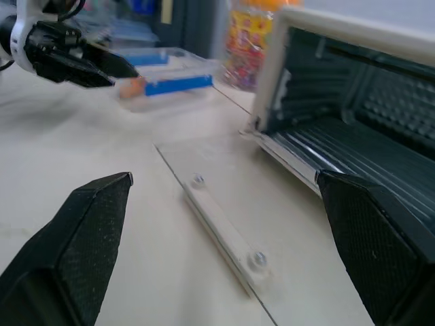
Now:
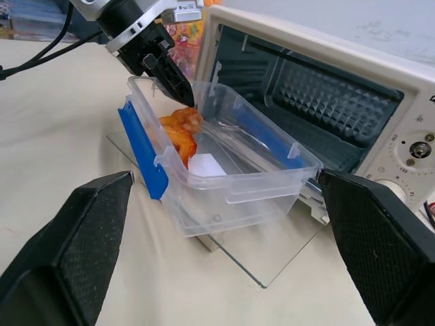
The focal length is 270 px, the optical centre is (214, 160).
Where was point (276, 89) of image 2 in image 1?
[360, 103]
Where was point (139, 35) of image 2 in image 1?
moved
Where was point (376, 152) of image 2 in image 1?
out of view
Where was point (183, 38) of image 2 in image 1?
[255, 48]
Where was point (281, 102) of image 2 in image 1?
[365, 118]
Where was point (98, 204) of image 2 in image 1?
on the gripper
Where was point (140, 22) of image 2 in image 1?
moved
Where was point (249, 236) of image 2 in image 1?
[301, 286]
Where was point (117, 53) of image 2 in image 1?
moved
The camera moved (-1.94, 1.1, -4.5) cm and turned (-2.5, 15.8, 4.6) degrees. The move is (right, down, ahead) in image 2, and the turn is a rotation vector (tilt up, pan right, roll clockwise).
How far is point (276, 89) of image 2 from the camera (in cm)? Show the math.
Same point in image 1: (360, 103)
Lens distortion: small
With the camera's turn undone = (360, 103) rotated by (2.5, -15.8, -4.6) degrees = (271, 89)
Parallax in x = 271 - 276 = -5 px, too small to triangulate
Depth ~ 53.1 cm
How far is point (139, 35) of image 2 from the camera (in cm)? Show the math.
Same point in image 1: it moved, so can't triangulate
Depth ~ 26.4 cm
